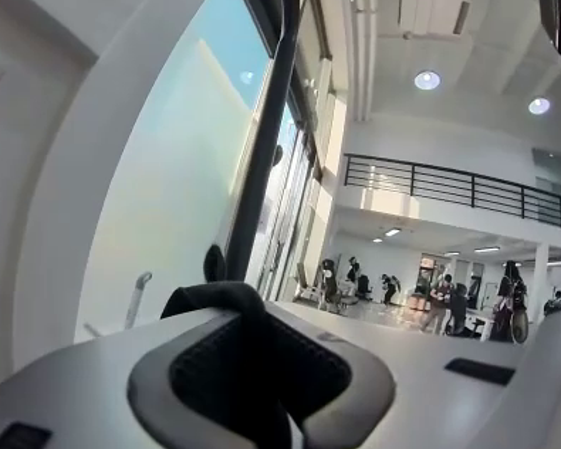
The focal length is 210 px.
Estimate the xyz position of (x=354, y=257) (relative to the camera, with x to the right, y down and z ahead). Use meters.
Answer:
(2.125, 0.975, 6.135)

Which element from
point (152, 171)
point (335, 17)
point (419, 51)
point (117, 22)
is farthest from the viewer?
point (419, 51)

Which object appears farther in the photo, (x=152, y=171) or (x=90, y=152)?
(x=152, y=171)

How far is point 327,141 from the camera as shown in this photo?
12.885 feet

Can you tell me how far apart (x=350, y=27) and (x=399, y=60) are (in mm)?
1829

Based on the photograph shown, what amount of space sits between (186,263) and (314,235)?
2.978 metres

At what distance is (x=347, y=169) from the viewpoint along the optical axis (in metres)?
5.007

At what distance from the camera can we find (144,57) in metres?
0.213

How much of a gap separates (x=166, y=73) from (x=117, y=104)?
0.600 m

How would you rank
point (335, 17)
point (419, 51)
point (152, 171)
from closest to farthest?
point (152, 171), point (335, 17), point (419, 51)

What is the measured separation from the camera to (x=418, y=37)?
119.19 inches

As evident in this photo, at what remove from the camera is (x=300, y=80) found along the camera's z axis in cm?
167.9

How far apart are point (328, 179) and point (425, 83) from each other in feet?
10.183

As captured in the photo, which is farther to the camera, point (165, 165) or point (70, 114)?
point (165, 165)

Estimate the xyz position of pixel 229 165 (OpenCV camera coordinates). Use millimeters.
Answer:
(-287, -333, 1154)

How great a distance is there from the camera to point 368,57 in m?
3.233

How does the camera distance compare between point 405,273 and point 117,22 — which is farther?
point 405,273

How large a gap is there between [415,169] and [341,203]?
1963 millimetres

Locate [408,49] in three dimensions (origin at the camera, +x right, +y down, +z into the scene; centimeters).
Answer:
(283.1, -355.6, 336.7)

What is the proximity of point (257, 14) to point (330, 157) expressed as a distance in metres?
3.120

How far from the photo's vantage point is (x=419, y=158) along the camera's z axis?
458.6 cm

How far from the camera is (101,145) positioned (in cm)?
20.3

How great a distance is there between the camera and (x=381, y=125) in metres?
4.900
